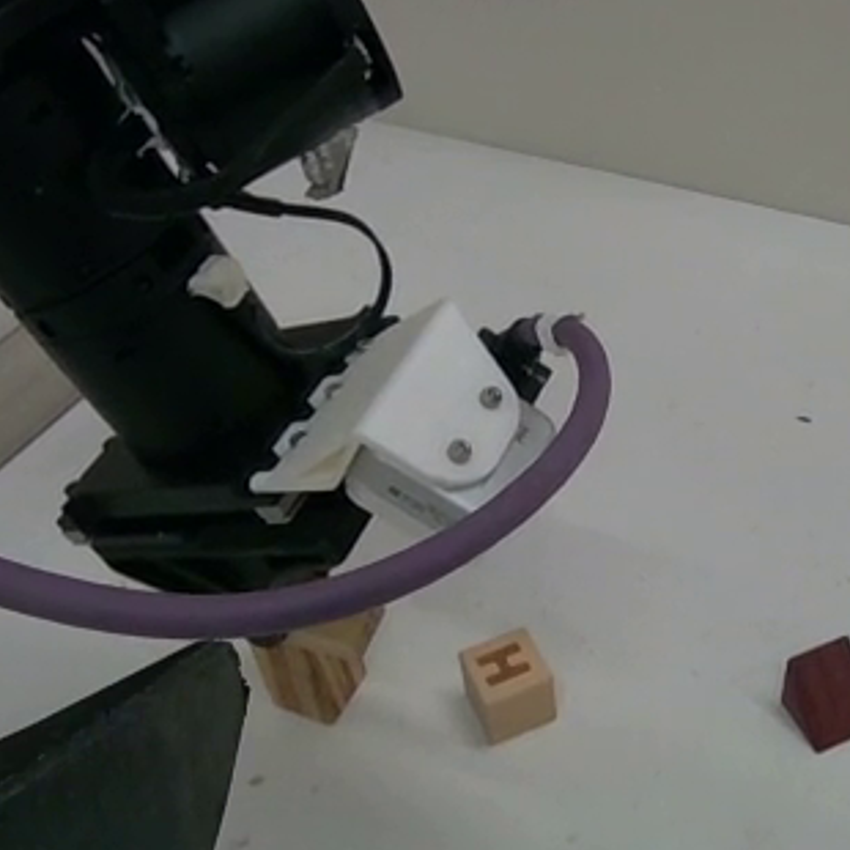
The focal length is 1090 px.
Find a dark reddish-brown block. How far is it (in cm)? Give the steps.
Position in the image: (823, 686)
Edge pixels: (809, 651), (843, 740)
Size in the image = sqrt((843 - 809)^2 + (740 - 651)^2) = 95 px
True size: about 3.9 cm
Distance = focal length * true size / size in the image = 1090 * 3.9 / 95 = 44.7 cm
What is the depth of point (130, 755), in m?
0.113
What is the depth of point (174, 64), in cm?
24.7
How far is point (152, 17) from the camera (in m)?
0.242
